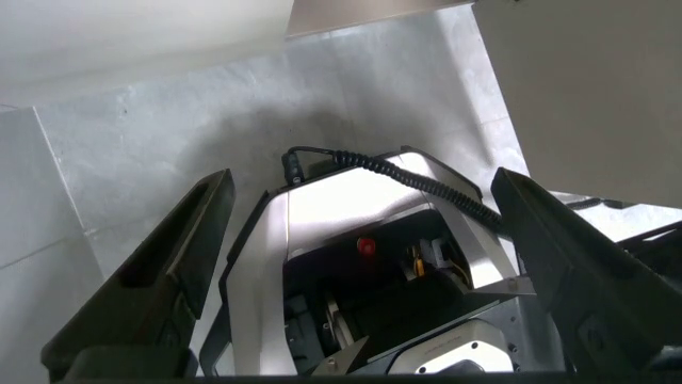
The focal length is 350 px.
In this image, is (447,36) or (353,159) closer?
(353,159)

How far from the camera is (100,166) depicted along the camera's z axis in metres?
0.608

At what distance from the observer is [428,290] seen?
43.6cm

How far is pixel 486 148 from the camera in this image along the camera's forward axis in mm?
795

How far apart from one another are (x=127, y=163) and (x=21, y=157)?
5.56 inches

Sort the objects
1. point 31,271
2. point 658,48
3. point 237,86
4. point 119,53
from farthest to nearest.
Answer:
point 237,86 → point 31,271 → point 658,48 → point 119,53

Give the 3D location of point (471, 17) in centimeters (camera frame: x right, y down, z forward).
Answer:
(28.3, -38.4, 72.9)

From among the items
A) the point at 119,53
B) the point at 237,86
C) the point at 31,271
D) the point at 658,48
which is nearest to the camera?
the point at 119,53

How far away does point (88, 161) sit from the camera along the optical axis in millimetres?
600

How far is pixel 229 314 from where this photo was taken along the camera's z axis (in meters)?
0.511

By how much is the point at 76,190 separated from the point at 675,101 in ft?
2.931

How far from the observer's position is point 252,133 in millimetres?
665

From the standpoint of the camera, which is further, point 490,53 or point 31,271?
point 490,53

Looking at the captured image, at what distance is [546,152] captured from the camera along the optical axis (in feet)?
2.082

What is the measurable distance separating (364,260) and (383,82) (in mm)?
383

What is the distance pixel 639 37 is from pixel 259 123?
1.893 feet

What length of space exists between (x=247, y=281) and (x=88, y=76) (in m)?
0.315

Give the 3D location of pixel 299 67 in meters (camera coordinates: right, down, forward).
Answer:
(-0.075, -0.251, 0.665)

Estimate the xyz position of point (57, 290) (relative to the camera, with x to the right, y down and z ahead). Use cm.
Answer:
(-43.1, 14.1, 52.5)

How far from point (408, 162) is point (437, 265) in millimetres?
179

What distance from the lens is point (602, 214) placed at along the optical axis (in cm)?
91.5

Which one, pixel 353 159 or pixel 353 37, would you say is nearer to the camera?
pixel 353 159

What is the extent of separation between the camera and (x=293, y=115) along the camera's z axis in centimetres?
67.9
